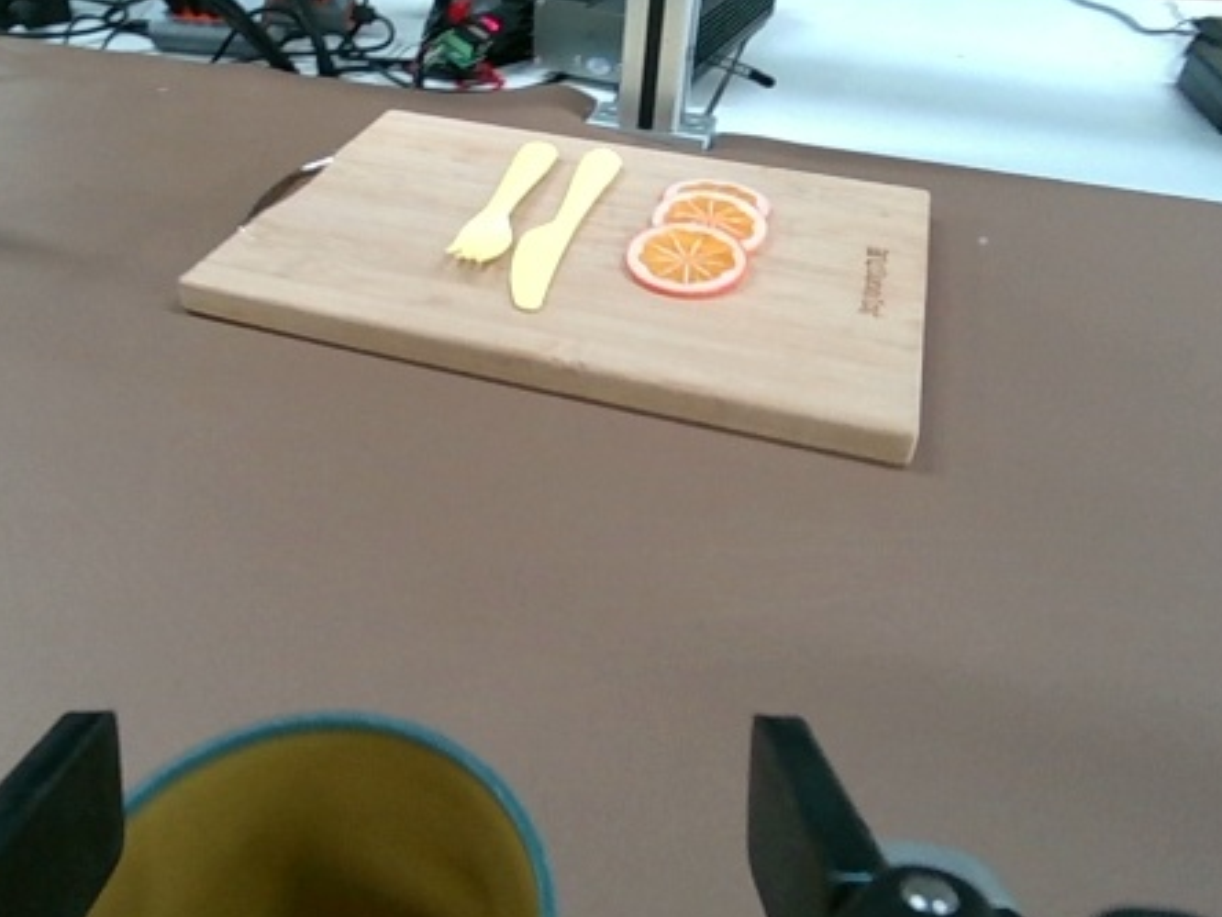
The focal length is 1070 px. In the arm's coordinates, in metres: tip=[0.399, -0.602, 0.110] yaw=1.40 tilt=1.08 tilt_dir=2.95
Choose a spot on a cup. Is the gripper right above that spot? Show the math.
Cup: at (334, 893)
Where the gripper would land: (437, 861)
Offset right in the image ≈ -0.019 m
Offset up in the image ≈ 0.007 m (as if seen from straight overhead; perspective puts the point's pixel below the landing spot)
Image right, in the arm's axes = (cos(yaw), sin(yaw)) = (cos(1.40), sin(1.40)) = (0.170, 0.985)
Image up, in the arm's axes = (-sin(yaw), cos(yaw)) = (-0.985, 0.170)
Move = offset right × image right + offset up × image up = -0.019 × (0.170, 0.985) + 0.007 × (-0.985, 0.170) = (-0.010, -0.018) m
Goal = tip + move = (0.399, -0.602) + (-0.010, -0.018) = (0.389, -0.620) m
Distance to move = √((-0.010)² + (-0.018)²) = 0.021 m
Lined up (within 0.02 m)? 0.021 ≥ 0.02, so no
